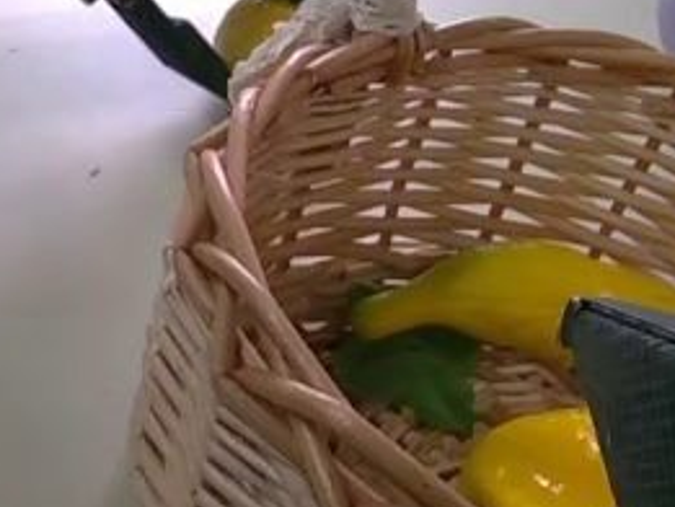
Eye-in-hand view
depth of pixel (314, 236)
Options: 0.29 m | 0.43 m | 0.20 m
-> 0.29 m
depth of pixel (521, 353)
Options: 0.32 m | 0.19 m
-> 0.32 m
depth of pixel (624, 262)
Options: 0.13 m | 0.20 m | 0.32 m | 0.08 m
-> 0.32 m
